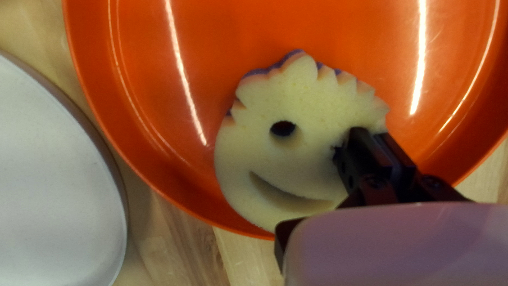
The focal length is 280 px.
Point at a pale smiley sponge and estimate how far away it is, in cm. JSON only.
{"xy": [302, 101], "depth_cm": 14.5}
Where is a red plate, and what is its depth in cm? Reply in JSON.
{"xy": [164, 53], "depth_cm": 17.2}
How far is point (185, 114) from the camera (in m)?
0.186
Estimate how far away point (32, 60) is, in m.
0.184
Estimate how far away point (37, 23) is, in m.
0.174
